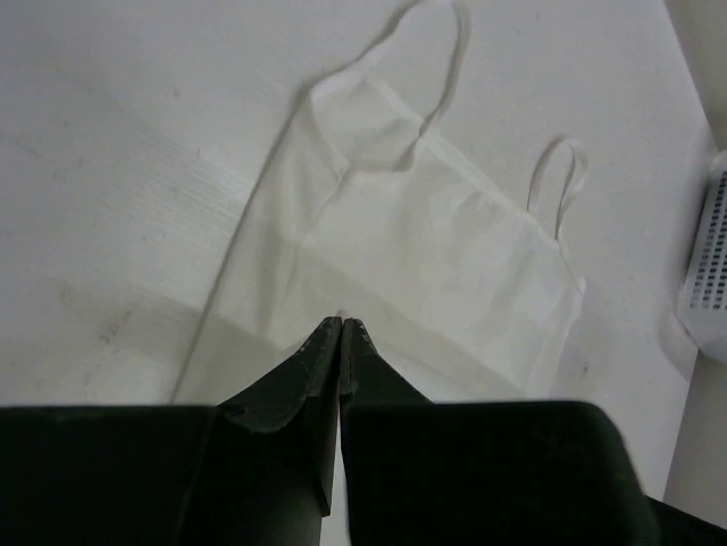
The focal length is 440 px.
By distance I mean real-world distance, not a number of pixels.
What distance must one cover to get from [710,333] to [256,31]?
690 millimetres

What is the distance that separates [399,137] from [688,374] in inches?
27.20

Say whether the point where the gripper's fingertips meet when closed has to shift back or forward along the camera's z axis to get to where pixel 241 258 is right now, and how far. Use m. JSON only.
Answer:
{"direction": "forward", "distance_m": 0.069}

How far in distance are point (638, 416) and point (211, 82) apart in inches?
24.96

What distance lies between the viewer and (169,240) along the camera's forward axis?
19.7cm

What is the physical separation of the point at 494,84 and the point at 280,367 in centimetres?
30.4

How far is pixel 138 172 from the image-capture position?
18.7cm

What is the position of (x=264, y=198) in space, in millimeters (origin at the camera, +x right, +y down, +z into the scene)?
(-46, -41, 223)

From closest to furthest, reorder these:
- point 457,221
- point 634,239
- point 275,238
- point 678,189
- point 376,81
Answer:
point 275,238, point 376,81, point 457,221, point 634,239, point 678,189

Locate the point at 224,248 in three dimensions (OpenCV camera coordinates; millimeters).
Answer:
(-63, -15, 213)

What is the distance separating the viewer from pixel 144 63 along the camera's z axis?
0.184m

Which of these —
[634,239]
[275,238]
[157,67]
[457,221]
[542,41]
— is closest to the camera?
[157,67]

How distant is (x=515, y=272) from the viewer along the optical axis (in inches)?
14.36

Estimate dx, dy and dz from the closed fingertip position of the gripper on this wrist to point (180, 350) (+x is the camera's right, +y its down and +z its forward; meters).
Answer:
(-0.077, 0.017, 0.056)

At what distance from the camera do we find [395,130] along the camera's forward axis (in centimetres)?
27.2

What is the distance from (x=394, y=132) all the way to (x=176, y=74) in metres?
0.129

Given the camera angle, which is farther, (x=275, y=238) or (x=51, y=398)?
(x=275, y=238)

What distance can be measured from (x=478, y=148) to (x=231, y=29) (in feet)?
0.622

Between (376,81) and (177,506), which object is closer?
(177,506)

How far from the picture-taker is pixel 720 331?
0.577m

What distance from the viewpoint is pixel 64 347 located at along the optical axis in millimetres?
176

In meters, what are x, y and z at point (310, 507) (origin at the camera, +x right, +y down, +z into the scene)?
(-0.007, 0.034, 0.066)

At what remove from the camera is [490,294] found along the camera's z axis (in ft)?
1.135

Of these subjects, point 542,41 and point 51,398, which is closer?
point 51,398

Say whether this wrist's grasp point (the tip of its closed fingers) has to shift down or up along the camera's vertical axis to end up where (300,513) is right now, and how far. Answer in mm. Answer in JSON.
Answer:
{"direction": "down", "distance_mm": 20}

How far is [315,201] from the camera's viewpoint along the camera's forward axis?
0.793ft

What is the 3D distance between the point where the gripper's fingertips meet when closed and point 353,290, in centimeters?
11.5
